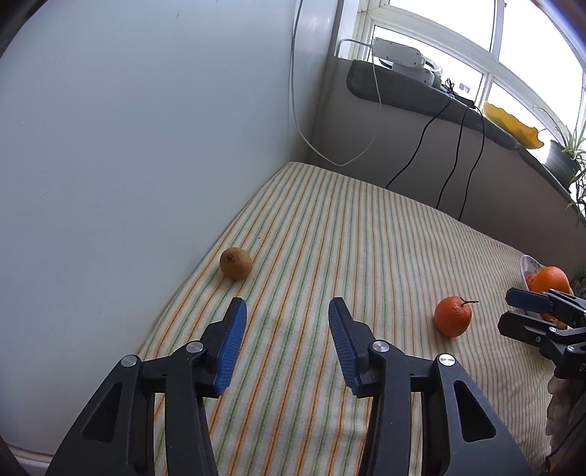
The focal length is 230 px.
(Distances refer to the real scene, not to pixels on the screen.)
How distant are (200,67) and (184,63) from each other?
0.015 metres

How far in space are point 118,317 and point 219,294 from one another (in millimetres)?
79

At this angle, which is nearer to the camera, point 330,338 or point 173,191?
point 173,191

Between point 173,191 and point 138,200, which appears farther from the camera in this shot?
point 173,191

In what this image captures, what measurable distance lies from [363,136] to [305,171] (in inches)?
8.27

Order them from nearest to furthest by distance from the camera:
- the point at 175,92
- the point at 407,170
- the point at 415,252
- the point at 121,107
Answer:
1. the point at 121,107
2. the point at 175,92
3. the point at 415,252
4. the point at 407,170

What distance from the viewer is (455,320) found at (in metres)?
0.147

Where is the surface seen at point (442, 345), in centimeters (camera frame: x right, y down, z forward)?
(12.9, 9.2, 15.0)

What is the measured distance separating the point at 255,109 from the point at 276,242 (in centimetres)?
12.8

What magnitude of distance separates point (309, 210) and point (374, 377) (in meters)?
0.207

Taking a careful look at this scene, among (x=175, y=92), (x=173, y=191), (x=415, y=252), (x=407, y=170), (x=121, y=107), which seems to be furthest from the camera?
(x=407, y=170)

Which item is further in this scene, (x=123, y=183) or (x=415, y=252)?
(x=415, y=252)

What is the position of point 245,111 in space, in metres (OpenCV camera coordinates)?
(-0.041, -0.109, 0.173)

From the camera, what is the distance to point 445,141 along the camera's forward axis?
0.365 metres

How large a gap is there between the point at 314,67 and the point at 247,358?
16.03 inches

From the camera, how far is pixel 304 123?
370 millimetres

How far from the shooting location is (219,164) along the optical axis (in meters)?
0.168

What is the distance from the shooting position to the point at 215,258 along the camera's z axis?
0.188m

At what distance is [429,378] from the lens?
0.057 meters

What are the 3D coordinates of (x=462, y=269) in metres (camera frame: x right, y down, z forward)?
(0.211, 0.038, 0.225)

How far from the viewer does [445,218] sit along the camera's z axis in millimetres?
299

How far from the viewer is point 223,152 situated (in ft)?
0.547

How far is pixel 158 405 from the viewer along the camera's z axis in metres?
0.092
